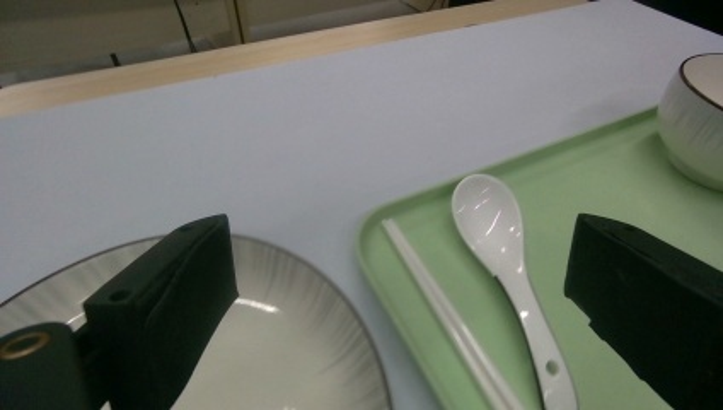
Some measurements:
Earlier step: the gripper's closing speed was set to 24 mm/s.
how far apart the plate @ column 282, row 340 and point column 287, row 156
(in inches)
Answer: 5.7 inches
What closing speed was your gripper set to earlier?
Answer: My gripper's closing speed was set to 24 mm/s.
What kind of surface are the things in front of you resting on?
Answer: A pale, smooth tabletop
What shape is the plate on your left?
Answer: Round
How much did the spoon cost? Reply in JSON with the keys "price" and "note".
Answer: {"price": null, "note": "The spoon's price can't be told from the photo."}
